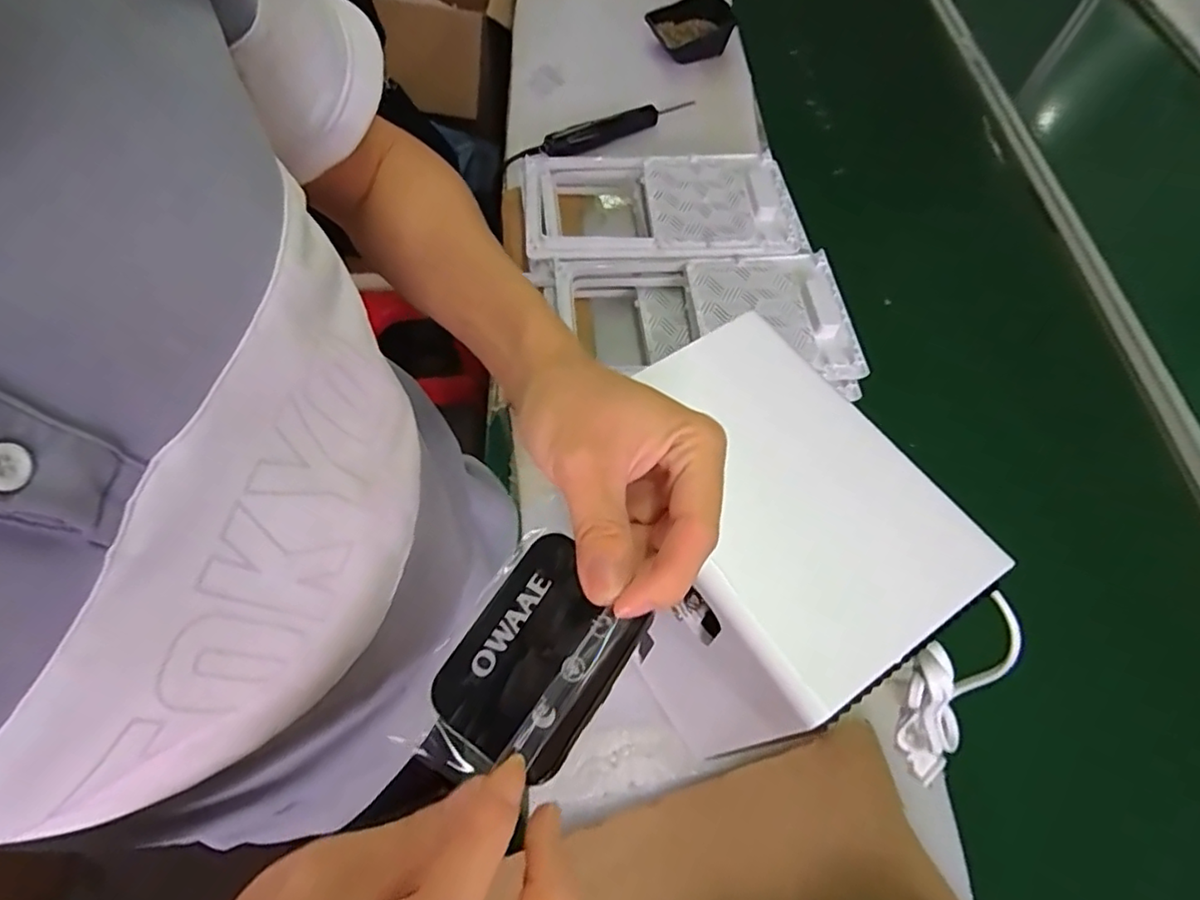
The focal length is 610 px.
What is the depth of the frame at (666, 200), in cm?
83.9
